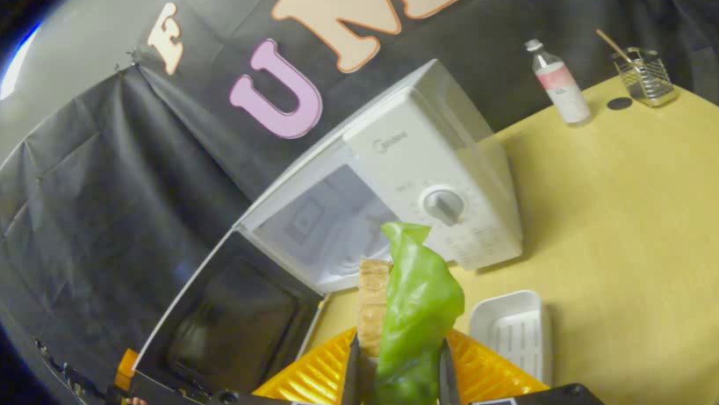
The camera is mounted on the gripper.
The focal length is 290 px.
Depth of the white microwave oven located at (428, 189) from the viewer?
About 25.5 cm.
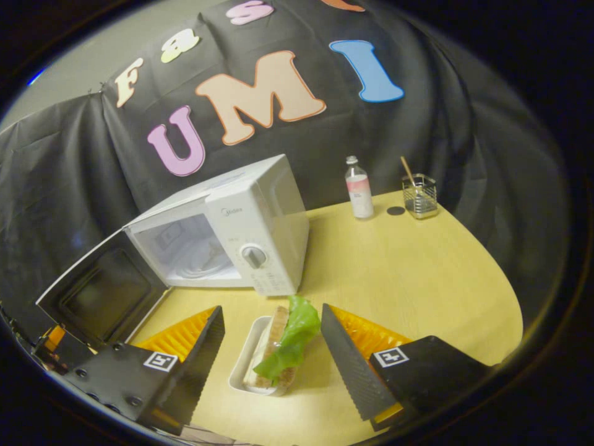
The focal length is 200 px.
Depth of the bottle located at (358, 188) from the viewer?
About 46.8 cm.
